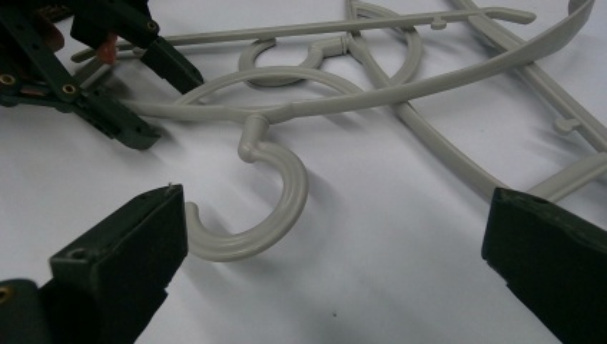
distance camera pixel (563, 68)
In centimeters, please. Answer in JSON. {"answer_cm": 21.0}
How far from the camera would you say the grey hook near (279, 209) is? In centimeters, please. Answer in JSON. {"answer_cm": 15.2}
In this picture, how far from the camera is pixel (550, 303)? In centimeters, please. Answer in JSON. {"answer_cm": 7.0}
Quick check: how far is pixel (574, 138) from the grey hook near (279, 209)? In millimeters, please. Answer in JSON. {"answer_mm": 171}
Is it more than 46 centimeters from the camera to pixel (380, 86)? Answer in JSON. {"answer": false}
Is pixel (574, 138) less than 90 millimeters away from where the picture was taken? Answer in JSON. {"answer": false}
